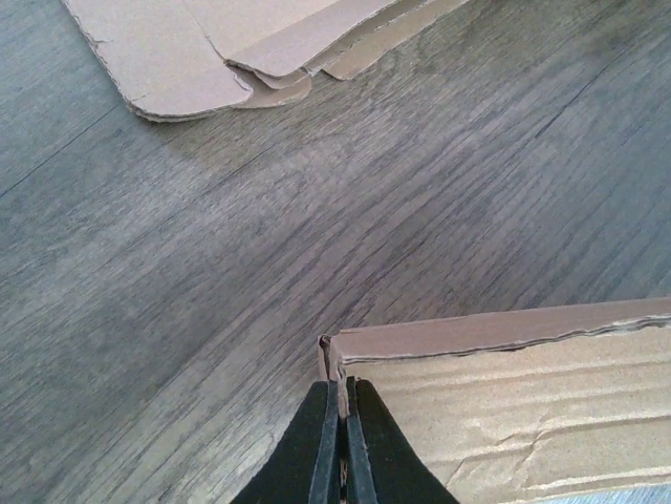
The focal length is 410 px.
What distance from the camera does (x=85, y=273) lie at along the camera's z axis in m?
0.210

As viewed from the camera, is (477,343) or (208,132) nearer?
(477,343)

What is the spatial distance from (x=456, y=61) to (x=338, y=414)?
245mm

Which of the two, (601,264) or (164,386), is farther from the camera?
(601,264)

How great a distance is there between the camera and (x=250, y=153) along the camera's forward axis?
0.231 metres

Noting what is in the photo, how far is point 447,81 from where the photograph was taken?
0.822ft

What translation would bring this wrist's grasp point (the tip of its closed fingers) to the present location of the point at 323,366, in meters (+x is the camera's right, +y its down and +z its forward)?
(-0.009, 0.020, 0.107)

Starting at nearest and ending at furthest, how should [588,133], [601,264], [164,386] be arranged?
[164,386]
[601,264]
[588,133]

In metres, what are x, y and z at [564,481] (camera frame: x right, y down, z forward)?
(0.107, 0.107, 0.194)

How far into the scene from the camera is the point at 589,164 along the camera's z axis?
24.1cm

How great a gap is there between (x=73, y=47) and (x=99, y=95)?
0.124ft

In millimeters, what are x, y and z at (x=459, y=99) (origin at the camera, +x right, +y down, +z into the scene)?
(73, -95, 248)

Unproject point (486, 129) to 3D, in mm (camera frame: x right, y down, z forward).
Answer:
(88, -75, 243)

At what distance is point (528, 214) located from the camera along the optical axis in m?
0.230

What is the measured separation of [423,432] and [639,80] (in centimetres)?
25.5

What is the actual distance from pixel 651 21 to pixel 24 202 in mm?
401

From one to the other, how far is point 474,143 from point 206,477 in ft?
0.739

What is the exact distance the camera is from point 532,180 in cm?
23.6

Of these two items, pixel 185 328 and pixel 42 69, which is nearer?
pixel 185 328

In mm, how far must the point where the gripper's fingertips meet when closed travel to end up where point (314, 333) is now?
113

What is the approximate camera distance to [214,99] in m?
0.206

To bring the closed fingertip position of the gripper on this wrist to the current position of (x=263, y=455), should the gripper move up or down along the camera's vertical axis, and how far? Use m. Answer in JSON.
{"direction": "down", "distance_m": 0.059}

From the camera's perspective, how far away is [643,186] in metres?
0.239

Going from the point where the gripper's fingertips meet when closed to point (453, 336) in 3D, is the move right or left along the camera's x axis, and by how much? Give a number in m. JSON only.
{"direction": "right", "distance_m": 0.057}

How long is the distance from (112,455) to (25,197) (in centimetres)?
14.2

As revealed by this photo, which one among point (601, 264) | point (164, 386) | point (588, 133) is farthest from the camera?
point (588, 133)

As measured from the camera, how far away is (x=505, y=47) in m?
0.259
